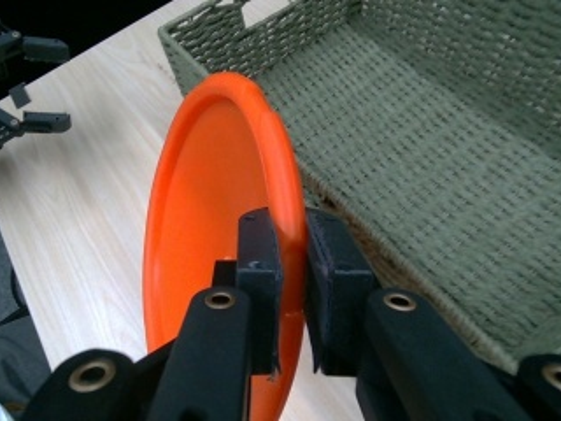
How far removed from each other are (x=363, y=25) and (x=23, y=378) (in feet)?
1.89

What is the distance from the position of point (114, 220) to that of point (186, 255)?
20.5 cm

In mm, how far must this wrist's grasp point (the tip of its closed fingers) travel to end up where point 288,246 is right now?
22

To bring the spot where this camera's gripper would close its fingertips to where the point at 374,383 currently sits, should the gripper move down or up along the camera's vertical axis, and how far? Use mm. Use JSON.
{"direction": "down", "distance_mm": 24}

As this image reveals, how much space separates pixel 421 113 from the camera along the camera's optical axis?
0.41 meters

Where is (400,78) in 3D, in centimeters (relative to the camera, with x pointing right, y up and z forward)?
(13.2, 14.8, 43.6)

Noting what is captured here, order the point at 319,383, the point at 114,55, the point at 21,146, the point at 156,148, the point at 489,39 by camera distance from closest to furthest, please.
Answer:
the point at 319,383 < the point at 489,39 < the point at 156,148 < the point at 21,146 < the point at 114,55

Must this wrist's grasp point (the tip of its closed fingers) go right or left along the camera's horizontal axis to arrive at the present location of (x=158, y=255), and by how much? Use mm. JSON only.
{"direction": "left", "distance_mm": 80}

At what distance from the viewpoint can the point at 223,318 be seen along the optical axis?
0.06 m

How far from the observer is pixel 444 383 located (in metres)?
0.05

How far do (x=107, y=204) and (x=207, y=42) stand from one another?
0.20 m

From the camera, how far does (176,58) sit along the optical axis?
0.34 m

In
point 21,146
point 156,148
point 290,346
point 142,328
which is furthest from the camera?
point 21,146

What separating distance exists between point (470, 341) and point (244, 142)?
151mm

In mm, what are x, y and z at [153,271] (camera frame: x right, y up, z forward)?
(-85, -40, 247)

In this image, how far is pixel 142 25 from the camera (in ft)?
1.81

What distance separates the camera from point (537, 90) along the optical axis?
37.4 centimetres

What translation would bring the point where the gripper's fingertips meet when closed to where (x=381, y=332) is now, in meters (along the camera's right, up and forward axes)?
(0.017, -0.013, -0.049)

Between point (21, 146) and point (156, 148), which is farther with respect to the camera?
point (21, 146)

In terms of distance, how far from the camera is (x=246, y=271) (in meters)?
0.07

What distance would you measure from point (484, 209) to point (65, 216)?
0.42 metres

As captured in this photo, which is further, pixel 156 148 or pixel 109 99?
pixel 109 99

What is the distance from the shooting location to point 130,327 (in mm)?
334

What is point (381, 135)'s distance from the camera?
1.317 ft

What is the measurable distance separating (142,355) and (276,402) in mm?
258

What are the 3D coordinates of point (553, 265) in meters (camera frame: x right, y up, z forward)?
(0.216, -0.044, 0.322)

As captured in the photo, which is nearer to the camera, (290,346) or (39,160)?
(290,346)
